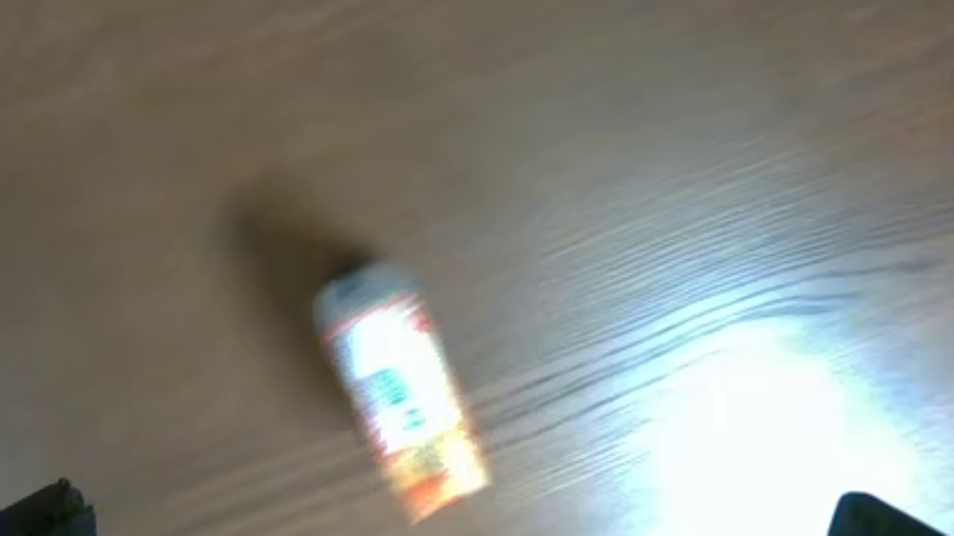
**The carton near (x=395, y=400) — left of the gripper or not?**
yes

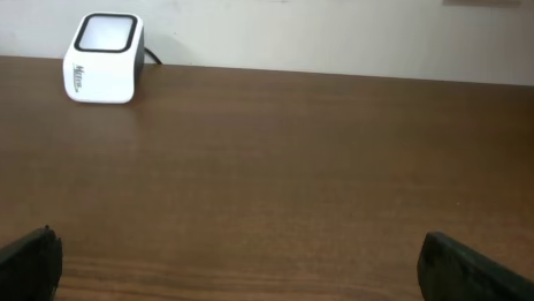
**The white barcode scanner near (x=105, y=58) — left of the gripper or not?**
yes

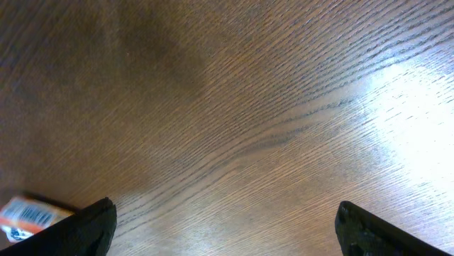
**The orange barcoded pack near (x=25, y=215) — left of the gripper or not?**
yes

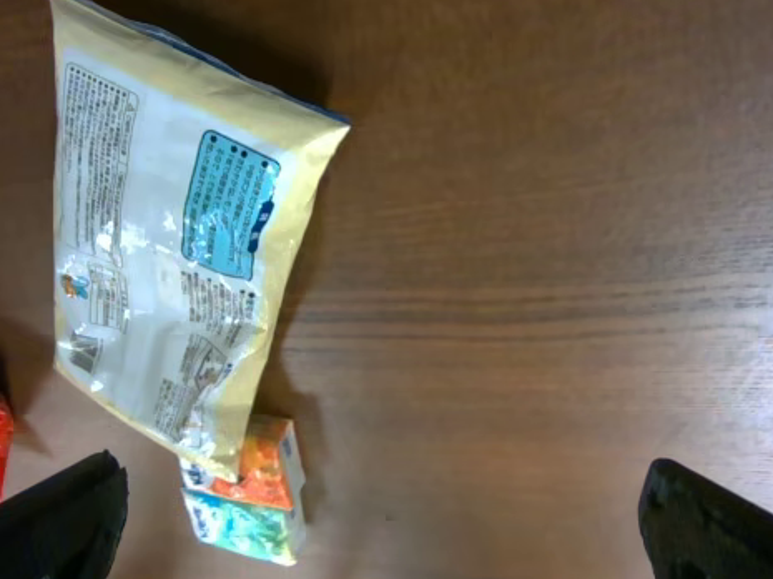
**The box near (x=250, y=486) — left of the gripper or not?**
yes

